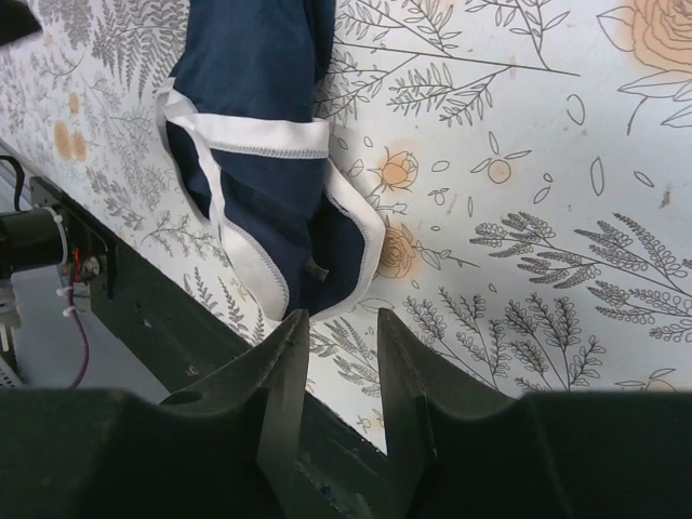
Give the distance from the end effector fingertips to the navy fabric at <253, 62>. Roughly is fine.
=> Around 0.12 m.
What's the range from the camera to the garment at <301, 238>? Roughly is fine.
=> Around 0.19 m.
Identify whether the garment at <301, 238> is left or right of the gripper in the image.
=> Left.
